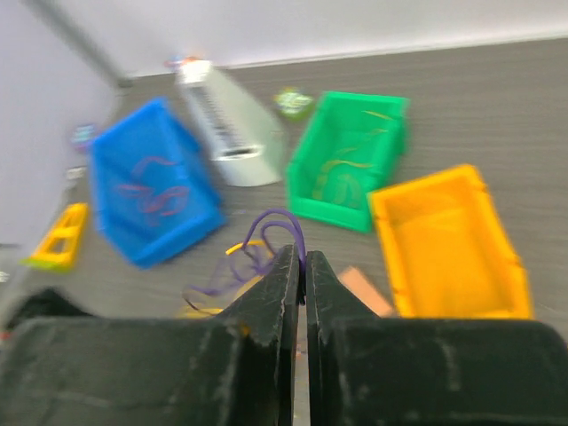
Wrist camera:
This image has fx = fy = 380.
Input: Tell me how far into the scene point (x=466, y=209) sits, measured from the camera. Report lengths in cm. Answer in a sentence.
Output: From the lens, point (x=466, y=209) is about 46.9 cm away.
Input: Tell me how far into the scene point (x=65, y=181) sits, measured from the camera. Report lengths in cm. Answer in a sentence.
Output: From the lens, point (x=65, y=181) is about 89.1 cm away.
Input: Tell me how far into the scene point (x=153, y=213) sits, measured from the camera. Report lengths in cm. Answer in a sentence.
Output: From the lens, point (x=153, y=213) is about 68.2 cm away.
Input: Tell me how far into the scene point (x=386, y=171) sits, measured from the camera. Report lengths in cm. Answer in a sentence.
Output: From the lens, point (x=386, y=171) is about 50.7 cm away.
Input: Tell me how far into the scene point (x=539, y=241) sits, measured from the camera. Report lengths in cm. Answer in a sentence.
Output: From the lens, point (x=539, y=241) is about 42.4 cm away.
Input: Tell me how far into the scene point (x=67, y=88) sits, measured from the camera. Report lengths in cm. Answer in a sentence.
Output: From the lens, point (x=67, y=88) is about 88.2 cm away.
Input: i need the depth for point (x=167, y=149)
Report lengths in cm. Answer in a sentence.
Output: In this image, the depth of point (x=167, y=149) is roughly 72.9 cm.
